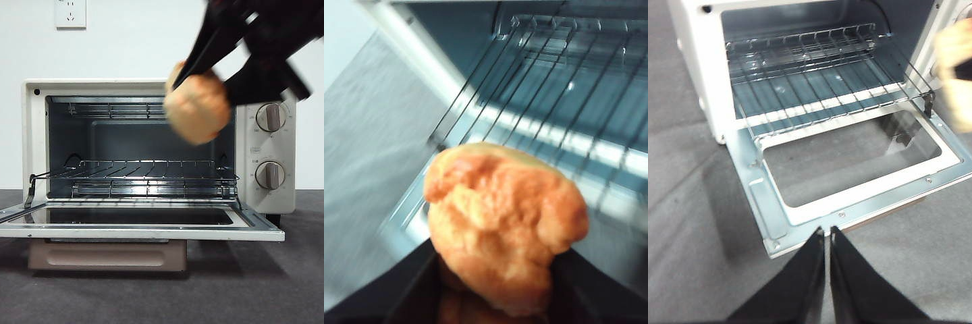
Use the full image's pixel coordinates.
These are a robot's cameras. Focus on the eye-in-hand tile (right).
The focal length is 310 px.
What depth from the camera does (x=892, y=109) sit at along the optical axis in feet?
1.532

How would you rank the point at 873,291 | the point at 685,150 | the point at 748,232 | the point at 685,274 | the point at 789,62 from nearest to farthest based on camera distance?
1. the point at 873,291
2. the point at 685,274
3. the point at 748,232
4. the point at 685,150
5. the point at 789,62

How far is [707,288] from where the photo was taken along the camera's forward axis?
310 millimetres

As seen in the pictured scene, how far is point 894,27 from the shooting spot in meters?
0.411

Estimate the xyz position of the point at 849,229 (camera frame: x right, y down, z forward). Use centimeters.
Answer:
(4.6, 7.9, 35.7)

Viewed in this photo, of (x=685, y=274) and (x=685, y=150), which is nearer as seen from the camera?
(x=685, y=274)

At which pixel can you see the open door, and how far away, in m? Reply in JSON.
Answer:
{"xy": [877, 196], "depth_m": 0.341}

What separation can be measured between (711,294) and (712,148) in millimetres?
180

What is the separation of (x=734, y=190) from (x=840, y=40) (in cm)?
27.8

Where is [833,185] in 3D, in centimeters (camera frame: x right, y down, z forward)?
(3.0, 3.0, 39.3)

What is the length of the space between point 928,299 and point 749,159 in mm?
249

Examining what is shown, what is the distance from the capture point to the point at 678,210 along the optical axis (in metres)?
0.354

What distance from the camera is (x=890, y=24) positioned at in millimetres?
418

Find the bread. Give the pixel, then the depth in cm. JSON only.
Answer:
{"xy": [971, 102], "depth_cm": 20.7}

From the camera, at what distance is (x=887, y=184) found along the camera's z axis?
0.352m

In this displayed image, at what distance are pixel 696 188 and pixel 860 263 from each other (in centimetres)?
32.0

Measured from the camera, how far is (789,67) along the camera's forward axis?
0.433 metres

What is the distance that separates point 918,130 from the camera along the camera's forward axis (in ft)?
1.533

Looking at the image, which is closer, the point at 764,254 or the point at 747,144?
the point at 764,254
